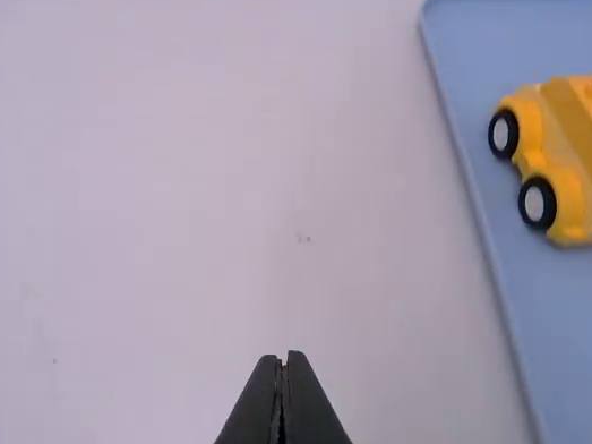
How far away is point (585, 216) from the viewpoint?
0.701ft

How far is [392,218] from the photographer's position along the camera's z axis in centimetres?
25.0

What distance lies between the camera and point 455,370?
207 mm

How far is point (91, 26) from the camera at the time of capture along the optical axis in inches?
13.30

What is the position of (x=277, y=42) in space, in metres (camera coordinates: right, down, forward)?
(-0.014, -0.134, 0.328)

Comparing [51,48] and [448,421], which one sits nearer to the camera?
[448,421]

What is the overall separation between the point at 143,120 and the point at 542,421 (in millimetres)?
271

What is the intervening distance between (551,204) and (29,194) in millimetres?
286

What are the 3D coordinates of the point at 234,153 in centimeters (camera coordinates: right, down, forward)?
(-3.8, -4.2, 27.3)

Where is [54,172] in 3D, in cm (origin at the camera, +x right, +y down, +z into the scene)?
(-14.7, -3.0, 26.4)

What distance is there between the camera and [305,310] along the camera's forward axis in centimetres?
22.2

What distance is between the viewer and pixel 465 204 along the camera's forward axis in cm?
25.5

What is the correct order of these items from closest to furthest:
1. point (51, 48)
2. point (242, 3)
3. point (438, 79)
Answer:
point (438, 79)
point (51, 48)
point (242, 3)

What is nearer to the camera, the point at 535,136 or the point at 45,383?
the point at 45,383

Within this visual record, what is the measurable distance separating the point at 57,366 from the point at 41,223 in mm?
84

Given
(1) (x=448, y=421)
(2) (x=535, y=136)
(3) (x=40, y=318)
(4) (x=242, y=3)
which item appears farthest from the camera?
(4) (x=242, y=3)

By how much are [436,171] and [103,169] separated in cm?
20.1

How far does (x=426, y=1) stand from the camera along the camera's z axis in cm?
33.6

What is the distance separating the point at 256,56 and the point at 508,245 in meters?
0.21

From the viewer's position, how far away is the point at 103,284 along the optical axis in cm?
22.7

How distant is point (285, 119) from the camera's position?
0.29 m

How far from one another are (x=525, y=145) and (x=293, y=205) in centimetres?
13.0
